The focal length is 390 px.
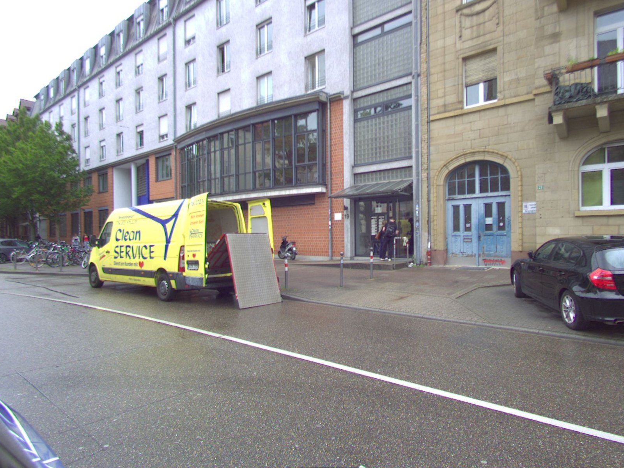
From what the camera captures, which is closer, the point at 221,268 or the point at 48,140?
the point at 221,268

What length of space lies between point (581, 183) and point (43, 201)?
1374 inches

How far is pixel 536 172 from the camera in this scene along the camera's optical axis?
12.0 meters

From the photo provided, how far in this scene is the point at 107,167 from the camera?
34.0 metres

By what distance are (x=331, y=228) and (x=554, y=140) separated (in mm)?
9261

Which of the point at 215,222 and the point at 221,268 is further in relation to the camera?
the point at 215,222

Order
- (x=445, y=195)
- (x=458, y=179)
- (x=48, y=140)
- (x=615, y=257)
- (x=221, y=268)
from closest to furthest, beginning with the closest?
(x=615, y=257) < (x=221, y=268) < (x=445, y=195) < (x=458, y=179) < (x=48, y=140)

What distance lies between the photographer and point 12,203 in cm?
3727

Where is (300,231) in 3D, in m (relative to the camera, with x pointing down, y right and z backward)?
(-0.12, -0.55, -18.99)

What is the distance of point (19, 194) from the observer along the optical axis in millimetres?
30085

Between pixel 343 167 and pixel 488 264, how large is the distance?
7.28 metres

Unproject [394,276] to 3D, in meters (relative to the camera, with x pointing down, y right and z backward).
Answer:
(1.31, 2.63, -12.23)

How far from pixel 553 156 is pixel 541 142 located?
57cm

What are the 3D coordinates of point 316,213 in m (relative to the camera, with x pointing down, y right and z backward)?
(-0.95, 0.22, -18.27)

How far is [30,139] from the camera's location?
31.2m

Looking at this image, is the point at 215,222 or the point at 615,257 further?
the point at 215,222

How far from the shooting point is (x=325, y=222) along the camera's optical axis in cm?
1791

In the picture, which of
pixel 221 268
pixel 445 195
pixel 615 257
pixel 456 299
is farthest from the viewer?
pixel 445 195

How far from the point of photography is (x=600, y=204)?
35.8 ft

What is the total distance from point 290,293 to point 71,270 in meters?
13.4

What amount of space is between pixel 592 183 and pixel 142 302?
12905 mm

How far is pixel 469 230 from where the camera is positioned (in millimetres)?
13723

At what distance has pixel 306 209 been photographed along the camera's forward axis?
1867 centimetres
